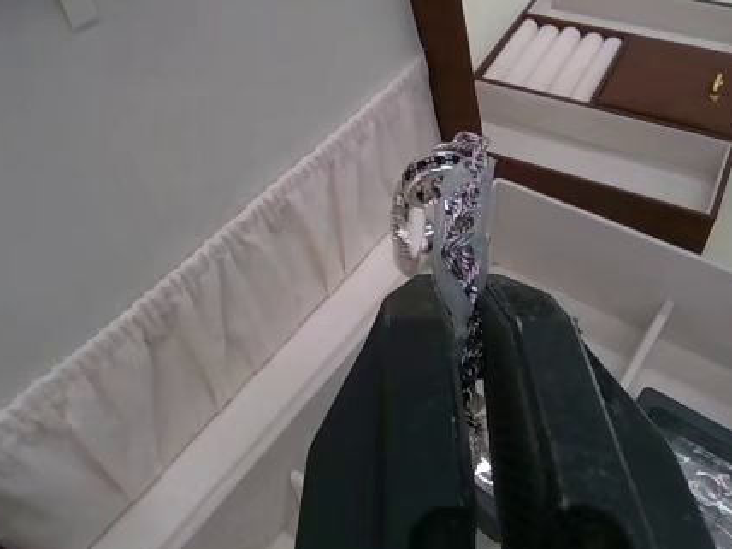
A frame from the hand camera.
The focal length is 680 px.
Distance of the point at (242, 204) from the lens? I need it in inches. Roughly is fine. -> 9 inches
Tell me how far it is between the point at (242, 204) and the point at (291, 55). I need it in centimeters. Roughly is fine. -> 5 centimeters
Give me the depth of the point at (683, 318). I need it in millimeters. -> 276 millimeters
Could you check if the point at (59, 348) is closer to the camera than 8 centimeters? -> no
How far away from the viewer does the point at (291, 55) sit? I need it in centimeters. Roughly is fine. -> 22 centimeters
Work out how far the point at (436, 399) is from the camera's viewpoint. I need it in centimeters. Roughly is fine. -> 7 centimeters
